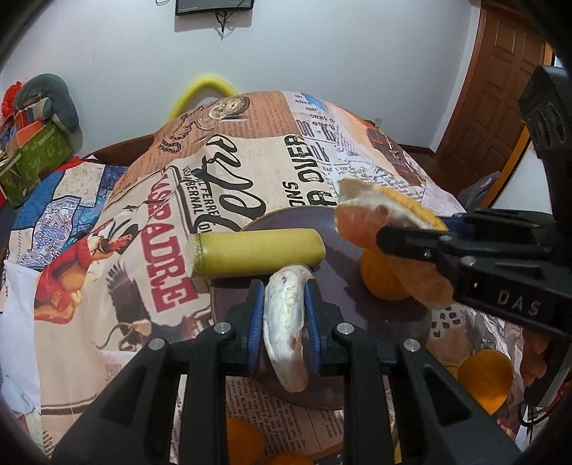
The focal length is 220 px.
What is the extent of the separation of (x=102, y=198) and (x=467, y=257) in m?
0.794

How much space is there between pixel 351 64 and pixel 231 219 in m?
1.458

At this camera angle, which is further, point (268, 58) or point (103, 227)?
point (268, 58)

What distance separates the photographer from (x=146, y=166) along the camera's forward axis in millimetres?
362

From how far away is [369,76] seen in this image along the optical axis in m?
1.180

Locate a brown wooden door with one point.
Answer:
(501, 89)

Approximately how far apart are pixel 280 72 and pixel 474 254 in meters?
1.376

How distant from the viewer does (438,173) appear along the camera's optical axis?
1.707 metres

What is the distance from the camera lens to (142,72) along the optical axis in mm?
770

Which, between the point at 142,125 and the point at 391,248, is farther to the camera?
the point at 142,125

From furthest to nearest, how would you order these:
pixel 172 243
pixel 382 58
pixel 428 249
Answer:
pixel 382 58
pixel 172 243
pixel 428 249

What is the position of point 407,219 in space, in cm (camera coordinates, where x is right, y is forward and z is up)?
(7.2, 11.8, 0.7)

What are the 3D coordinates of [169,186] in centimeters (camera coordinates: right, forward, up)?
(-17.2, 28.5, 6.5)

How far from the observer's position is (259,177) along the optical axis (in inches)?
11.85

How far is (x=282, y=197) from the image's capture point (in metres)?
0.279

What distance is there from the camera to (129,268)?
16.1cm

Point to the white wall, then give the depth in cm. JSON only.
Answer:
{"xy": [321, 53], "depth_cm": 100.7}

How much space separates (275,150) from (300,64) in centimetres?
111.3

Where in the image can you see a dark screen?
(214, 5)

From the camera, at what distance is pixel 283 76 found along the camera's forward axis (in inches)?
42.71
